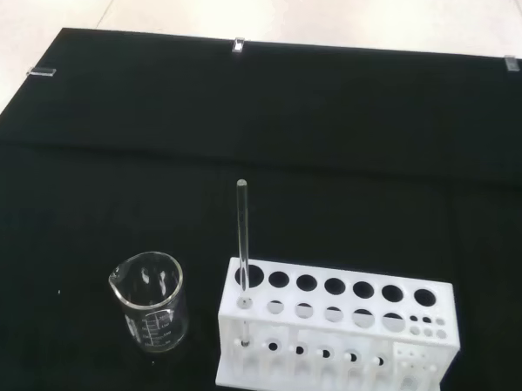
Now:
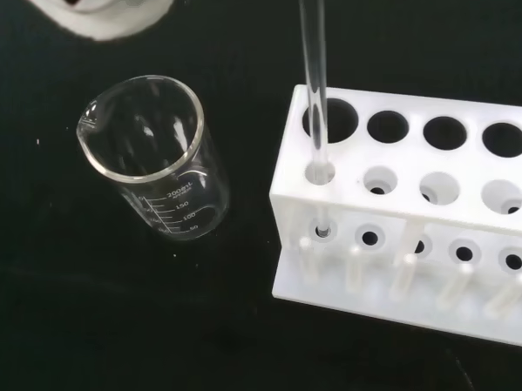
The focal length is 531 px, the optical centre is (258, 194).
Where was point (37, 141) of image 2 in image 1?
[59, 291]
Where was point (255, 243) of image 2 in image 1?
[204, 352]
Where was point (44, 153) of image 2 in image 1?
[63, 299]
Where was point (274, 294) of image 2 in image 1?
[216, 383]
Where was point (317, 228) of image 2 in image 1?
[242, 341]
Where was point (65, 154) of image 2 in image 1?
[78, 300]
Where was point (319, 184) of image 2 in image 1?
[244, 308]
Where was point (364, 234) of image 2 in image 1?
[270, 344]
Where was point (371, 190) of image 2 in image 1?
[271, 312]
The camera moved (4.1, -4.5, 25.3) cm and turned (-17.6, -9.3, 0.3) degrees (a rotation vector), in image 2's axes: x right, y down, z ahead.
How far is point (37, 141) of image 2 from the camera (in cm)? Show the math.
Match in image 1: (59, 291)
Lens distortion: small
With the camera's turn undone = (59, 291) rotated by (17.6, 9.3, -0.3) degrees = (154, 126)
Disparity in x = 154 - 37 = 117 px
Pixels from centre = 154 - 258 = -104 px
Depth = (focal length × move right - pixels from centre × move ahead) / disparity = (531 × 4.1 - (-104) × 25.3) / 117 = (2177.1 - (-2631.2)) / 117 = 4808.3 / 117 = 41.1 cm
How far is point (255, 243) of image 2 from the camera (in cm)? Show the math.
Match in image 1: (204, 352)
Lens distortion: small
With the camera's turn undone = (204, 352) rotated by (17.6, 9.3, -0.3) degrees = (292, 184)
Disparity in y = 184 - 243 = -59 px
Pixels from centre = 184 - 194 = -10 px
Depth = (focal length × move down - pixels from centre × move ahead) / disparity = (531 × (-4.5) - (-10) × 25.3) / (-59) = (-2389.5 - (-253)) / (-59) = -2136.5 / (-59) = 36.2 cm
